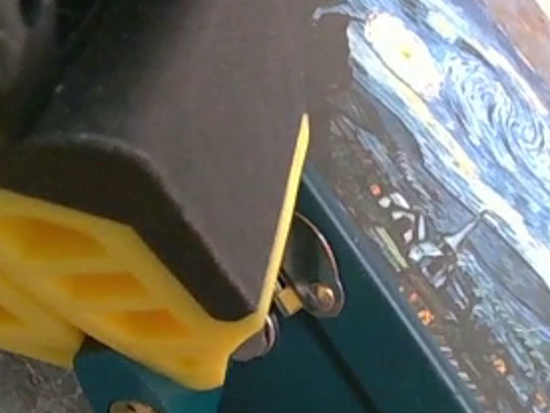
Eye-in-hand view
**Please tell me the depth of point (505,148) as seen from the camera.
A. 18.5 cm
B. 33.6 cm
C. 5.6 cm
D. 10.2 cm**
A

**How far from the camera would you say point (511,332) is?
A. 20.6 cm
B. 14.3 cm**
B

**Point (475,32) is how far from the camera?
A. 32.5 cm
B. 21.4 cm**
B

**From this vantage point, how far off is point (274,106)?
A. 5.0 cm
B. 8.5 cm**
B

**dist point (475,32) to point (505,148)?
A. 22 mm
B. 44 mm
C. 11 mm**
B

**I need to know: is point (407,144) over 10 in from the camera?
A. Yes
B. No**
B

